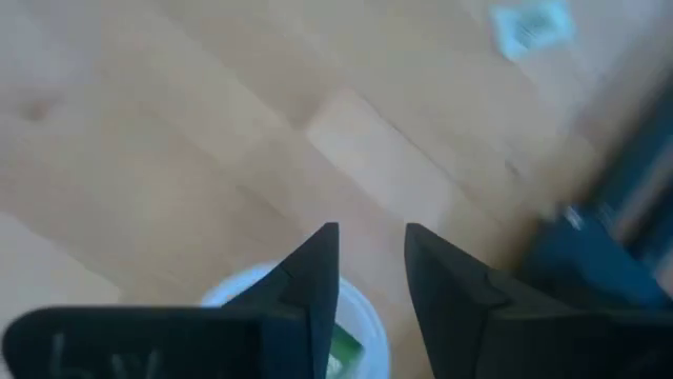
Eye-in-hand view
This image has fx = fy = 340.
Of point (101,125) and point (492,266), the one nearer the lens is point (101,125).
In this image, the depth of the green packet at pixel (345,345) is roughly 186 millimetres.
Measured in 3D, the distance from the round white bin at pixel (362,315) to point (101,125) is 182 millimetres.
From the viewpoint of this photo, the round white bin at pixel (362,315) is 176 millimetres away.
From the lens, point (231,235) is about 213 millimetres away.
Looking through the camera, point (483,140) is about 240 millimetres away.
Depth-wise, of point (110,35) and point (639,162), the nearer is point (110,35).
The distance from the camera to point (370,257) is 229 millimetres.
